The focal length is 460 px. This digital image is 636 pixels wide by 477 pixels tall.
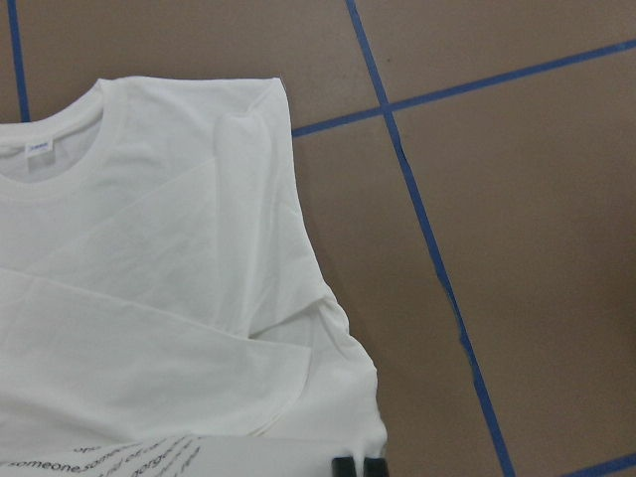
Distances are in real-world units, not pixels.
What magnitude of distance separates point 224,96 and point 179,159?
89 millimetres

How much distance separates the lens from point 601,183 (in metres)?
0.48

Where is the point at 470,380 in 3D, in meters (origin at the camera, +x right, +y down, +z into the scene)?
(0.144, 0.136, 0.436)

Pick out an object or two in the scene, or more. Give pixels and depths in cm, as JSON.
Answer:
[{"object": "shirt", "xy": [149, 248], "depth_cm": 47.3}]

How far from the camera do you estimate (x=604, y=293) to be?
45.3cm

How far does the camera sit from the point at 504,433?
0.42 metres

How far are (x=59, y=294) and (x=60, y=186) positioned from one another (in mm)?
120

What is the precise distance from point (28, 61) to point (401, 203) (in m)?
0.47

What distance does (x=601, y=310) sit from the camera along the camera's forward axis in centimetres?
44.9

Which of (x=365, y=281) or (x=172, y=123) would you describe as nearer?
(x=365, y=281)

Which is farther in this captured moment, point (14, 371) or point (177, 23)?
point (177, 23)

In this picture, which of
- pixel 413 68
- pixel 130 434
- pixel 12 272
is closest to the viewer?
pixel 130 434

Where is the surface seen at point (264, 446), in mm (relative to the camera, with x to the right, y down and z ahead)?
(-25, 98, 215)

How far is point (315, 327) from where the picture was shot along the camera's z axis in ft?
1.44

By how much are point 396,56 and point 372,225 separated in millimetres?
204

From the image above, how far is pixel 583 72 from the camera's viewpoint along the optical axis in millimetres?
516

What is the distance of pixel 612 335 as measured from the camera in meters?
0.44

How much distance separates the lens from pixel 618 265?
460 mm
